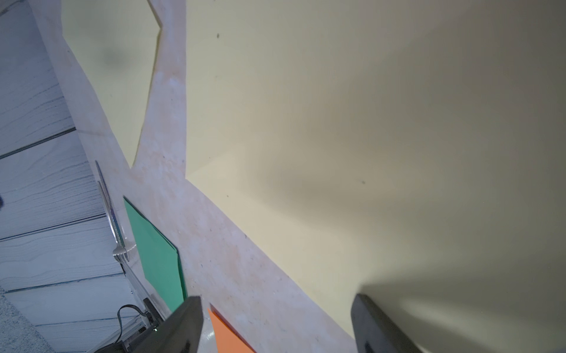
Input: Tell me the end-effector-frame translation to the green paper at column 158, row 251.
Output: left: 179 millimeters; down: 122 millimeters; forward: 156 millimeters
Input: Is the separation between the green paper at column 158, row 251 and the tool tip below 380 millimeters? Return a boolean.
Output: true
